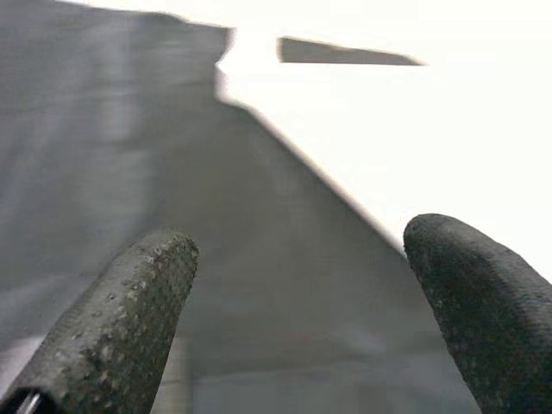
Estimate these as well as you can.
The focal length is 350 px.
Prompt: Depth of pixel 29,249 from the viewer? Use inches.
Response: 7.3

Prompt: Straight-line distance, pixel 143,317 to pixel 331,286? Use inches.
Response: 5.8

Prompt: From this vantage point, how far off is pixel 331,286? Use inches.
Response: 7.9

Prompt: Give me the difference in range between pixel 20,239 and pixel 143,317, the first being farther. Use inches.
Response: 4.9

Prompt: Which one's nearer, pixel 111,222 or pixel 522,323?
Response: pixel 522,323

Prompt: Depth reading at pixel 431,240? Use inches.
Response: 3.4

